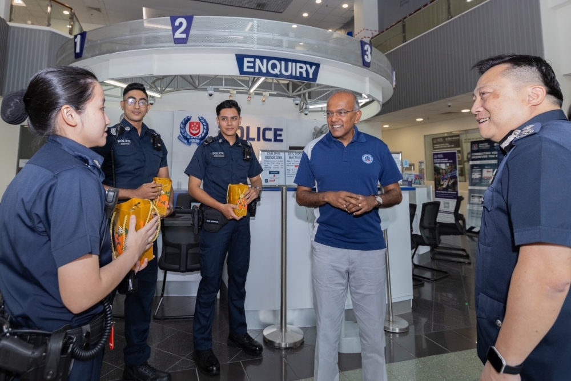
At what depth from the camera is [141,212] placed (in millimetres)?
1075

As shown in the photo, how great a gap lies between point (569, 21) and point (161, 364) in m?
7.77

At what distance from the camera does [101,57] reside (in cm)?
332

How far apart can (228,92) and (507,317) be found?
7.02 metres

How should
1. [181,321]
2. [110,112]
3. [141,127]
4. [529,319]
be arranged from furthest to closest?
[110,112] > [181,321] > [141,127] > [529,319]

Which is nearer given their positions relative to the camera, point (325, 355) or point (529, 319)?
point (529, 319)

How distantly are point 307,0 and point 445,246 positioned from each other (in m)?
7.73

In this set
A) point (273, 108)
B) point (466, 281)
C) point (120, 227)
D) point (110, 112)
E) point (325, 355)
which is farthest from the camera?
point (273, 108)

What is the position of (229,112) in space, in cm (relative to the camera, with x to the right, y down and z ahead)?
(-42, -58, 235)

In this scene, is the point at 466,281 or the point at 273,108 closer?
the point at 466,281

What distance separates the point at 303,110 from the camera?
6.88 meters

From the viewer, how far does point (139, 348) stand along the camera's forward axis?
192 cm

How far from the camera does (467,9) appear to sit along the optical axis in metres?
6.61

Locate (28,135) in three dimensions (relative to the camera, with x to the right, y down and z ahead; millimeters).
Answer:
(-5812, -1251, 7074)

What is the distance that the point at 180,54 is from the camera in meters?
3.28

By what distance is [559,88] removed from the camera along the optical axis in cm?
94

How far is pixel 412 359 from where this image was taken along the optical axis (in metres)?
2.31

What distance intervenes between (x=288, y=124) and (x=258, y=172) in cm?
462

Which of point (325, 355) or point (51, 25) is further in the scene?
point (51, 25)

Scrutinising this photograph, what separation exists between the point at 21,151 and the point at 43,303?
8.19m

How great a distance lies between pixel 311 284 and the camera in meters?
2.86

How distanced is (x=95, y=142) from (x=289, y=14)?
34.6 ft

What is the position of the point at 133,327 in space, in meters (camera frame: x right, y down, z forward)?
(-0.92, 0.83, 1.90)
